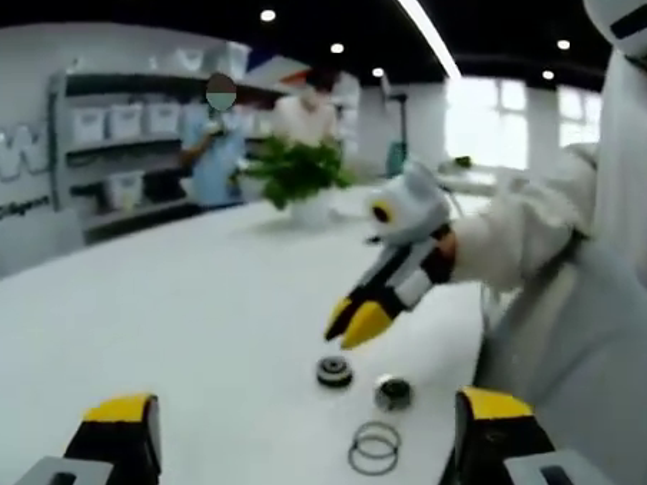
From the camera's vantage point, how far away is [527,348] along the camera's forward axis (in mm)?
275

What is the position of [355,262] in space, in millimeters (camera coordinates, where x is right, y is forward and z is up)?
(74, 698, -46)

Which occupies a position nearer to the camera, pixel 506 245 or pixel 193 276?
pixel 506 245

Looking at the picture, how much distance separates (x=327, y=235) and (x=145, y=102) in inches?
95.11

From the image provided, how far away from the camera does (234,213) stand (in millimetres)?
1318

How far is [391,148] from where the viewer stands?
2.175 m

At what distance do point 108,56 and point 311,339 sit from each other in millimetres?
3079

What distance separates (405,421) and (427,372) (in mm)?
85

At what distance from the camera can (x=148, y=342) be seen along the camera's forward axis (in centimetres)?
38.0

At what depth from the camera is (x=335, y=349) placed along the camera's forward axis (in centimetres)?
38.5

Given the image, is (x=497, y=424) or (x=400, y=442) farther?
(x=400, y=442)

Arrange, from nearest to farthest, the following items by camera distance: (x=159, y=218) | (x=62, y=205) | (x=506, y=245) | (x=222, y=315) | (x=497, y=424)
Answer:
(x=497, y=424)
(x=506, y=245)
(x=222, y=315)
(x=62, y=205)
(x=159, y=218)

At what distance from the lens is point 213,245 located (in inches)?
34.04

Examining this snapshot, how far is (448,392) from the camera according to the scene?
0.293 m

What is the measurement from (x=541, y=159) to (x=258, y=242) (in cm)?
496.5

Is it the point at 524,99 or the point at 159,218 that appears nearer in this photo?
the point at 159,218

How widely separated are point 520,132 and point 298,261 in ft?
16.298

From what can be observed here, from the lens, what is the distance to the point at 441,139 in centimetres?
467.5

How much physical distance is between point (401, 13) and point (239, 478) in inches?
176.40

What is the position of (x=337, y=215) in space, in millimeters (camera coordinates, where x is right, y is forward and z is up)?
(54, 1206, 108)

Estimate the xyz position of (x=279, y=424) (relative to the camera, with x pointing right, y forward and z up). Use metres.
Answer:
(-0.041, 0.260, -0.179)

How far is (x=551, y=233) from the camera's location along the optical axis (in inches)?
11.37

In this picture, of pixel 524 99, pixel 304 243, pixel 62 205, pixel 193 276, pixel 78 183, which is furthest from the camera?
pixel 524 99
